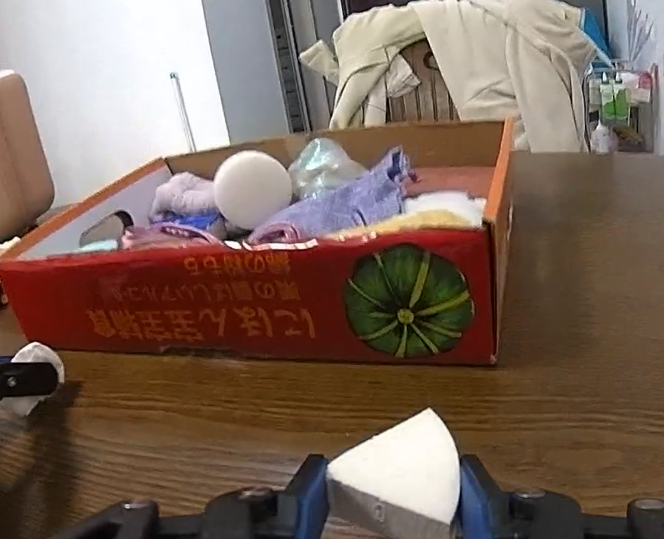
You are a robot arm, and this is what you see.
Depth order question: does the white wedge-shaped sponge at x=399, y=488 come after the point at x=5, y=255 going away from the camera? Write 1 for yes and 0 for no.
Answer: 0
Would you say the cloth at x=34, y=351 sits under 390 millimetres away from the camera? Write 1 for yes and 0 for no.
Answer: 1
Camera-to-point at x=14, y=254 range, in mm? Leave out the unit.
Answer: 349
What depth would a depth sensor at the camera report for the point at x=83, y=10, in mm? Leave out the unit.
Answer: 2725
Could you check which is nearer to the camera, the point at x=12, y=35 or the point at x=161, y=442?
Answer: point at x=161, y=442
Say which is nearer to the lens: the point at x=644, y=20 or the point at x=156, y=91.
Answer: point at x=644, y=20
